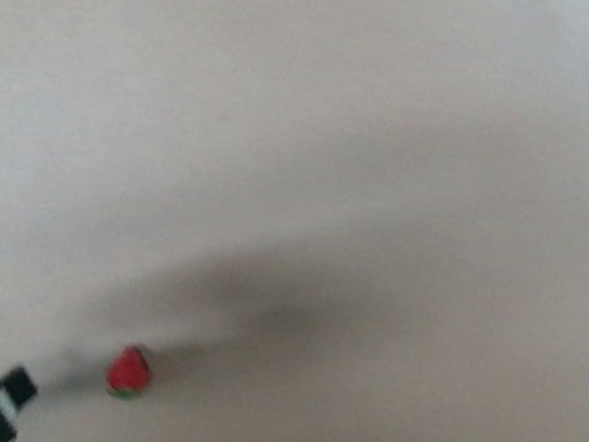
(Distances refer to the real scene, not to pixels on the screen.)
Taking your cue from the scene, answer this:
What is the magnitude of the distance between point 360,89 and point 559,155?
132mm

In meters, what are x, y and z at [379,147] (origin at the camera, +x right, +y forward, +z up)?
(0.056, 0.524, 0.048)

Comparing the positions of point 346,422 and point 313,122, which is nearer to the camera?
point 313,122

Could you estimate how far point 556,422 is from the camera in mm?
533

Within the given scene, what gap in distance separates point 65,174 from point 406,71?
26.0 cm

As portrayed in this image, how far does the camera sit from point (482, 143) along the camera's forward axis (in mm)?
505

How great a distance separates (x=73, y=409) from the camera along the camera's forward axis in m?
0.64

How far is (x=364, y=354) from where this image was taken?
56.0 cm

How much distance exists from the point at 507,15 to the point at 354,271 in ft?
0.64

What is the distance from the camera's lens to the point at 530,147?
49.7cm

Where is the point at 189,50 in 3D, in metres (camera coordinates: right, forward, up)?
(-0.071, 0.544, 0.115)

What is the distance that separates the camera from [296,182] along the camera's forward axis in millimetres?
545

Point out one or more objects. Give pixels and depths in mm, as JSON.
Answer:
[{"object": "red berry", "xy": [129, 372], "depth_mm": 607}]

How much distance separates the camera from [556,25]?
1.565ft

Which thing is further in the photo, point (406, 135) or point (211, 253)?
point (211, 253)

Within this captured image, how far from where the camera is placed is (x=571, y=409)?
52.8 cm

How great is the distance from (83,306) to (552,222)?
34.8 centimetres
